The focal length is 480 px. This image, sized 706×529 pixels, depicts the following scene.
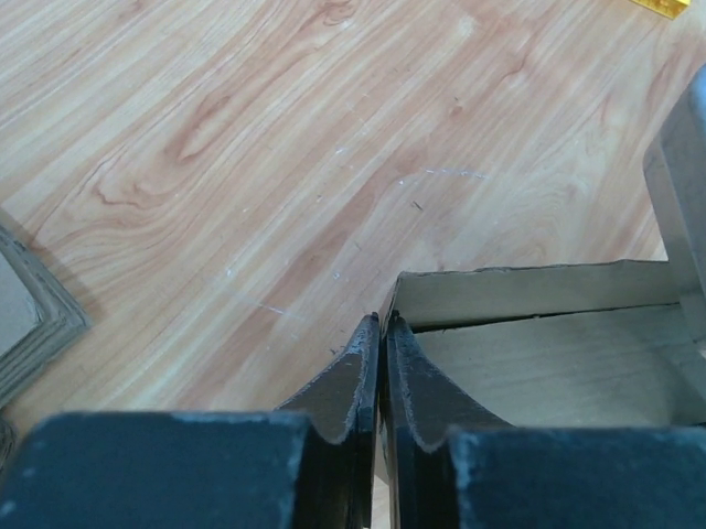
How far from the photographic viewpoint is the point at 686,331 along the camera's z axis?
0.17 m

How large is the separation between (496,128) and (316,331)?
0.17 meters

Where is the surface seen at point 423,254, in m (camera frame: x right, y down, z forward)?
(0.041, -0.006, 0.275)

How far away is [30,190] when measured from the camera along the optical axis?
0.826 ft

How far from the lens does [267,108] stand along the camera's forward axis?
11.07 inches

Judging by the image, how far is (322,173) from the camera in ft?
0.91

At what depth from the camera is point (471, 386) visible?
0.16 m

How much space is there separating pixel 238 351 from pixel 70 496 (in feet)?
0.73

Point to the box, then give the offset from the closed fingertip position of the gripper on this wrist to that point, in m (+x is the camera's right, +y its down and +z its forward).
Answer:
[552,369], offset (0.061, 0.019, 0.016)

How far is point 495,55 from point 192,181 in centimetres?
21.2

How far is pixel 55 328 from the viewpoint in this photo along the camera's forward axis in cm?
20.6

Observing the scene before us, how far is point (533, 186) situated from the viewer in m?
0.30

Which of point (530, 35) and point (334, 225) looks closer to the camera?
point (334, 225)

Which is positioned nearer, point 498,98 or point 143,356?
point 143,356

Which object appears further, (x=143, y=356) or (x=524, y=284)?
(x=143, y=356)

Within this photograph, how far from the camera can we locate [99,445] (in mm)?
34

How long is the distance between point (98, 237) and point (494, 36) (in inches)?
10.81

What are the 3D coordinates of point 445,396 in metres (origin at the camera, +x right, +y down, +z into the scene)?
(0.016, 0.023, 0.083)
